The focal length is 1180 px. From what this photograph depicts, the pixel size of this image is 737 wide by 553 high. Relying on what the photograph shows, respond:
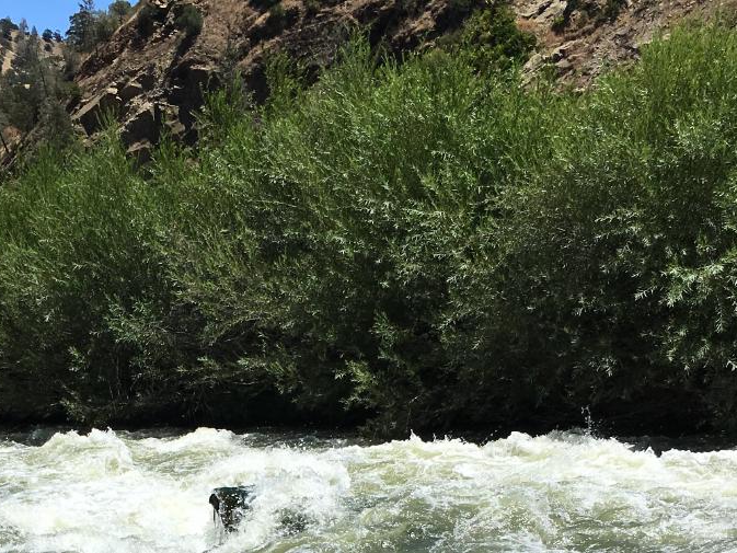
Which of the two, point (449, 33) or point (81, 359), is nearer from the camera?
point (81, 359)

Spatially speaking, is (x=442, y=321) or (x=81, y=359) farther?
(x=81, y=359)

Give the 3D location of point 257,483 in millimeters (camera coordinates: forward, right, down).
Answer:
(12828, -1205, 2251)

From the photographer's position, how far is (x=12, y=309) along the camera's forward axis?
71.8 feet

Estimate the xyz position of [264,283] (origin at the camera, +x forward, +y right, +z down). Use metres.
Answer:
(18.29, -1.62, 0.10)

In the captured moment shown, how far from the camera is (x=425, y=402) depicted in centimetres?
1768

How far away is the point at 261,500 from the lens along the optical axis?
11.7 metres

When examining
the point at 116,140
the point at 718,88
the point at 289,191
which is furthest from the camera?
the point at 116,140

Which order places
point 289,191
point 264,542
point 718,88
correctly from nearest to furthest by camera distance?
point 264,542, point 718,88, point 289,191

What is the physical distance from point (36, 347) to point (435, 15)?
35391 millimetres

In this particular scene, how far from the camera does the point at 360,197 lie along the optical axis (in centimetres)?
1746

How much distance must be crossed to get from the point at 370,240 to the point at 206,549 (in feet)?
24.6

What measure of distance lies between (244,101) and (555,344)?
995cm

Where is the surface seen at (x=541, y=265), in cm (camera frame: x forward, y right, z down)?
(1572, 220, -14)

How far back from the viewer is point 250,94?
985 inches

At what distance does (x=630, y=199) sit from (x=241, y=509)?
6.57 metres

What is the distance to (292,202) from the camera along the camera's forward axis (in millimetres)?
19160

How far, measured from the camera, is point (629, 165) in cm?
1501

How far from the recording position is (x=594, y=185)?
15211 millimetres

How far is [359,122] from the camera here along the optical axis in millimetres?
18246

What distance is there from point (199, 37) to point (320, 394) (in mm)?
47285

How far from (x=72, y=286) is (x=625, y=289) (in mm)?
10102

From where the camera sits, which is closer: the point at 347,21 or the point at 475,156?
the point at 475,156
